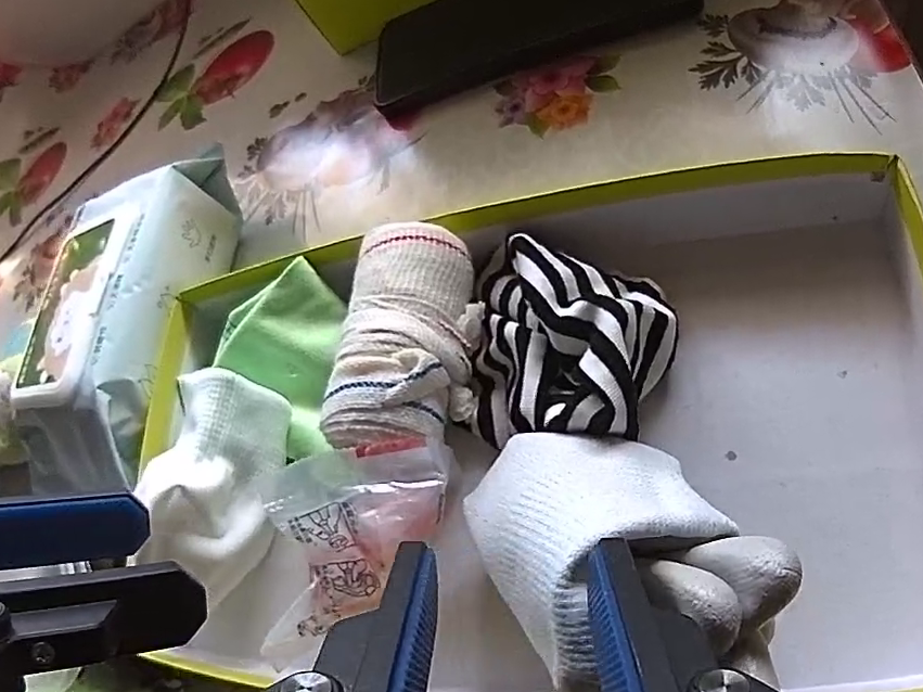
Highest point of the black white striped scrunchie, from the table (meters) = 0.04
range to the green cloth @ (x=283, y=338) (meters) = 0.24
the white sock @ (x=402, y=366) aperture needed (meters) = 0.04
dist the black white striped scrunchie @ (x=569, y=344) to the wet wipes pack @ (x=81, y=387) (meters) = 0.19
